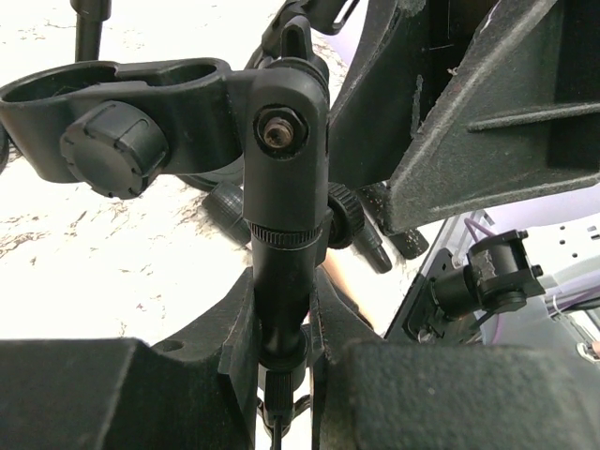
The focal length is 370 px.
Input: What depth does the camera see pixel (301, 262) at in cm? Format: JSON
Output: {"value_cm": 9.6}
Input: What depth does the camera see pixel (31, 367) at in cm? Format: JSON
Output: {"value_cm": 3.3}
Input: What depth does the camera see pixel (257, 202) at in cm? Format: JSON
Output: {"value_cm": 8.5}
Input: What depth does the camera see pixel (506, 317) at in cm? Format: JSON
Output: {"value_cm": 62.9}
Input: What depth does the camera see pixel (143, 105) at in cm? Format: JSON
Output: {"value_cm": 7.4}
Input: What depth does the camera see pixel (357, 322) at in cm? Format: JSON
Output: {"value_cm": 9.0}
